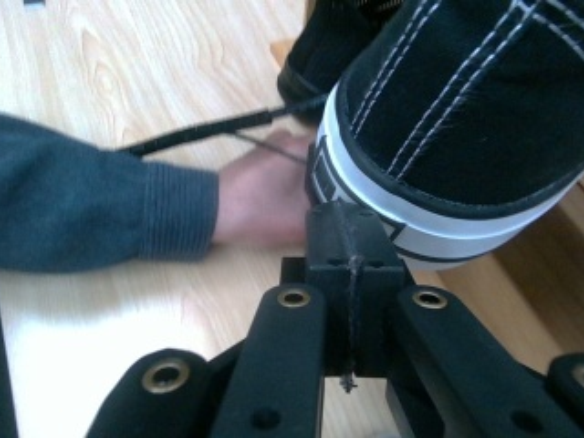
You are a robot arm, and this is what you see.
Say the depth of pixel (84, 287). Use inches. Round it. Digits only.
Answer: 12
Say the depth of pixel (241, 196). Use inches. Round it. Digits only.
Answer: 10
Say the depth of pixel (468, 314). Use inches. Round it. Digits only.
Answer: 3
Say the depth of pixel (272, 172). Use inches. Round it. Digits only.
Answer: 11
Say the depth of pixel (141, 135). Use inches. Round it. Digits only.
Answer: 15
